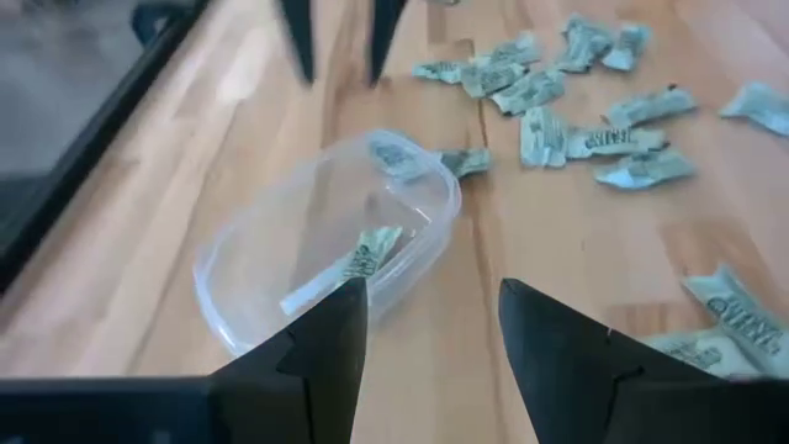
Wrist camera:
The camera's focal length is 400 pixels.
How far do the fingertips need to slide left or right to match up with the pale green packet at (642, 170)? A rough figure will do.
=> 14 cm right
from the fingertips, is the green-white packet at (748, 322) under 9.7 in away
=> yes
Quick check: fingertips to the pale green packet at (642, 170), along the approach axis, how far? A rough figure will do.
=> 14 cm
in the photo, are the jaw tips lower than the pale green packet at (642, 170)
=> yes
